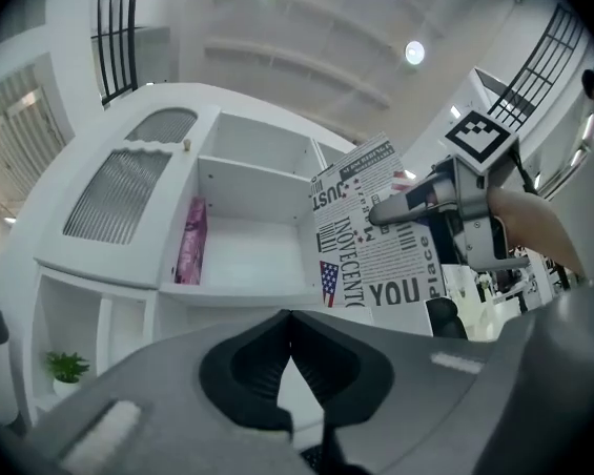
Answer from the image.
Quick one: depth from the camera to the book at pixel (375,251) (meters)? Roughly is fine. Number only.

0.20

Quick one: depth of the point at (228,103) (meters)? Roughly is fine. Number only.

1.14

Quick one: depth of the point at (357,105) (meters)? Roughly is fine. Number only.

3.16

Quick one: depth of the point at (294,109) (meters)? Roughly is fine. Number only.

3.23

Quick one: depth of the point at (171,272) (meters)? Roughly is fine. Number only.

0.25

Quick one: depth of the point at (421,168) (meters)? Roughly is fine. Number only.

4.02

